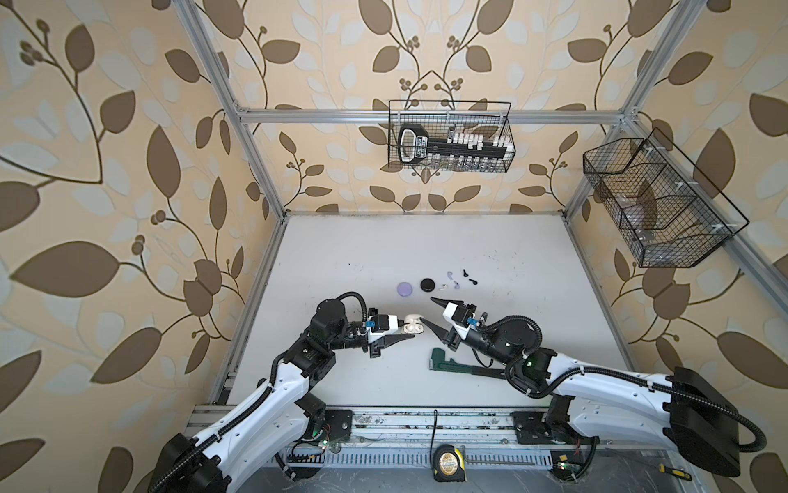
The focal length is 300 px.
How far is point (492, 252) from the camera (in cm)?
110.7
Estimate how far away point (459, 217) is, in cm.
121.8
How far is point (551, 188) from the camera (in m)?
1.172
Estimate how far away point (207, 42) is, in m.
0.786
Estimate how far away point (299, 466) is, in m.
0.707
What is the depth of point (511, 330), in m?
0.561
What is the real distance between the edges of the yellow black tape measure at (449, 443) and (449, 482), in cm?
7.2
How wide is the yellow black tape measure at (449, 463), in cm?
7.3
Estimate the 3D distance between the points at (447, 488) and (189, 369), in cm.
68.3
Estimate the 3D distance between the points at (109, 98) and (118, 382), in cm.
53.2
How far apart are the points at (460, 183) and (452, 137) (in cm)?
34.2
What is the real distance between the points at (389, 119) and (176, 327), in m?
0.782
